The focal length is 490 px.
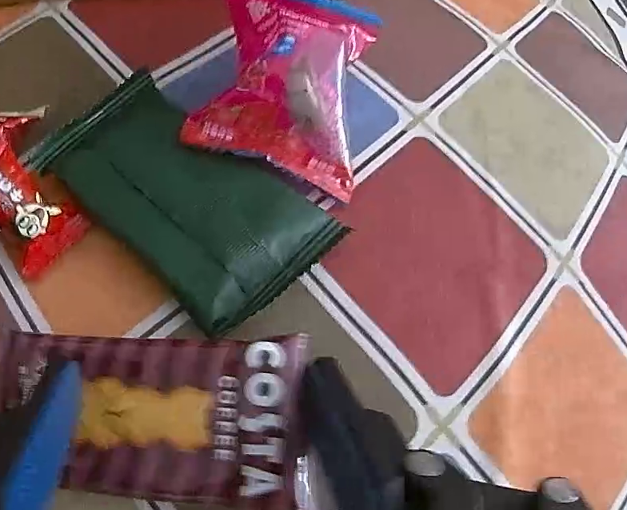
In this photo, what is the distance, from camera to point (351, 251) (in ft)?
0.501

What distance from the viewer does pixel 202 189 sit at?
140 mm

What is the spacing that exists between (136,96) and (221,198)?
0.170 ft

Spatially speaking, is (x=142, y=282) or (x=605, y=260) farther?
(x=605, y=260)

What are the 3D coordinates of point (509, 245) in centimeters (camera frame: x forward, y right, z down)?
(16.4, 6.9, -0.3)

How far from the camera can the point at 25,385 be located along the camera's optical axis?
108 millimetres

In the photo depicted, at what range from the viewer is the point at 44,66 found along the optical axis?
166 mm

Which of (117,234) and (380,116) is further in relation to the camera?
(380,116)

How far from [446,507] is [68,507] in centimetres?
9.8

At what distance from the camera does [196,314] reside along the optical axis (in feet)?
0.431

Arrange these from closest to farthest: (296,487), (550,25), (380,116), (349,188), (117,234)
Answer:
(296,487)
(117,234)
(349,188)
(380,116)
(550,25)

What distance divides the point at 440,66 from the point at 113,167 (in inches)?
5.49

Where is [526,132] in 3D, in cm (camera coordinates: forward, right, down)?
(18.8, 9.1, -4.8)

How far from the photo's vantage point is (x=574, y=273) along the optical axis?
16.4 centimetres

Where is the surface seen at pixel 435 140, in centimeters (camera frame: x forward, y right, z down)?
(17.7, 4.7, -4.1)

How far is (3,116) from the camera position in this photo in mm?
135

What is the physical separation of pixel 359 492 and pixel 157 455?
0.050 metres

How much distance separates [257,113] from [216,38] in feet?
0.202

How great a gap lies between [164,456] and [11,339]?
0.054 meters

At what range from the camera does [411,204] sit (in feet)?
0.536

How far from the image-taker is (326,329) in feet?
0.463

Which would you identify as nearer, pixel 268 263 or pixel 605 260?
pixel 268 263

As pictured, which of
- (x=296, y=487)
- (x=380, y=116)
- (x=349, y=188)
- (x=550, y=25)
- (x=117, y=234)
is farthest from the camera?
(x=550, y=25)
